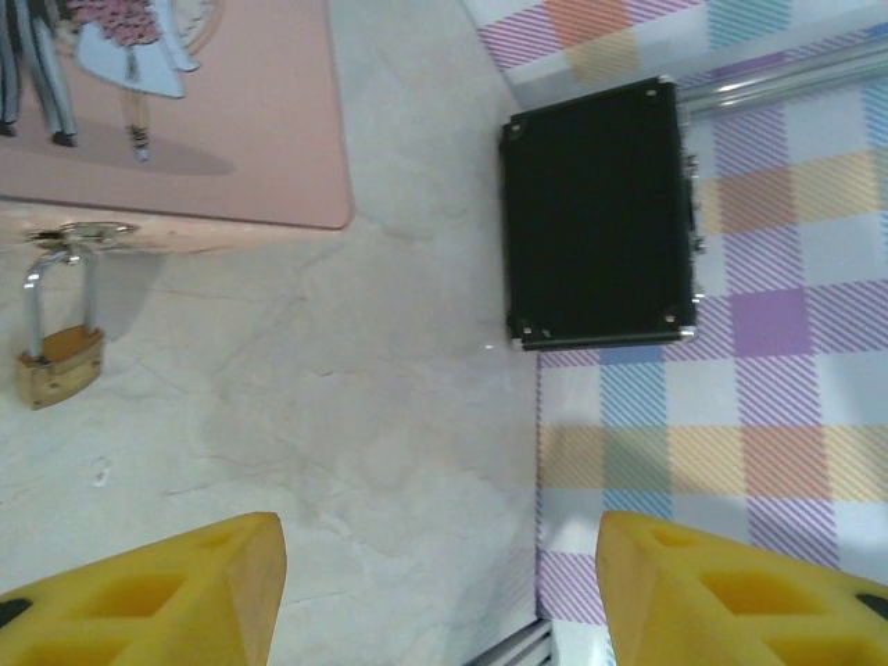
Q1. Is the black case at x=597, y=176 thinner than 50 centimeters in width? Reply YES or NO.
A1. YES

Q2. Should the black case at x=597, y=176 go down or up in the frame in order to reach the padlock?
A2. down

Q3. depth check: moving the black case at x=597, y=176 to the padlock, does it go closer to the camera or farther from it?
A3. closer

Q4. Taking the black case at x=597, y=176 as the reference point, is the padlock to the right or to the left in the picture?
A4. left

